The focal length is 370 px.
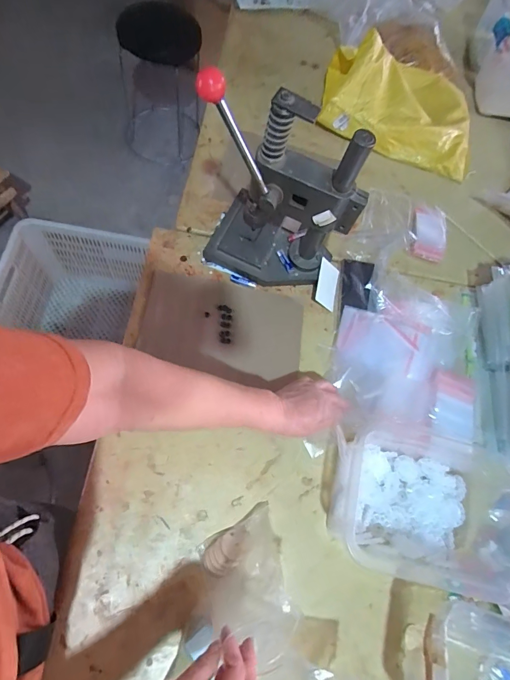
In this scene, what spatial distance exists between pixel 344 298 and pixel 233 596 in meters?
0.520

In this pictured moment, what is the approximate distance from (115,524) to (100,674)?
0.565 feet

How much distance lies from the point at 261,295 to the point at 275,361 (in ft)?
0.431

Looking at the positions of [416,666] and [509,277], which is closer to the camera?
[416,666]

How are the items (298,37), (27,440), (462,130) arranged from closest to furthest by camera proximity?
(27,440) → (462,130) → (298,37)

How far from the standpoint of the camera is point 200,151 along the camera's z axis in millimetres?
835

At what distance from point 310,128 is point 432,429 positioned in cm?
72.7

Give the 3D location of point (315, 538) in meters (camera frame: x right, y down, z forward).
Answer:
(0.093, 0.302, 0.560)

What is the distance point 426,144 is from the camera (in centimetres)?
86.3

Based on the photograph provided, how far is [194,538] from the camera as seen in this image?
1.754ft

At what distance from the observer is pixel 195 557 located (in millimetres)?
525

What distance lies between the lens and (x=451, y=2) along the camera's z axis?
120.9 centimetres

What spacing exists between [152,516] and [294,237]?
0.542 meters

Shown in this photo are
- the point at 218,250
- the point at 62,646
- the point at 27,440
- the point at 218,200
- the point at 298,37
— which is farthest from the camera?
the point at 298,37

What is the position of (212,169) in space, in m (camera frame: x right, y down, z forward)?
(-0.093, -0.372, 0.800)

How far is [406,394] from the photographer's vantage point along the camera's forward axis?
0.594 meters

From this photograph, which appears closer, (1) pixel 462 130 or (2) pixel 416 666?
(2) pixel 416 666

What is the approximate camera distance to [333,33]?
103.7cm

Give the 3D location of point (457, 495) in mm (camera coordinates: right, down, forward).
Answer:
(320, 246, 580)

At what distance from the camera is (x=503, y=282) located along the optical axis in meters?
0.698

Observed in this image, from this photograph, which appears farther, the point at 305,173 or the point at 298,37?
the point at 298,37

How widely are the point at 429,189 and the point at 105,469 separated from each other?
0.892 metres

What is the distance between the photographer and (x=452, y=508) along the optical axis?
0.569 meters
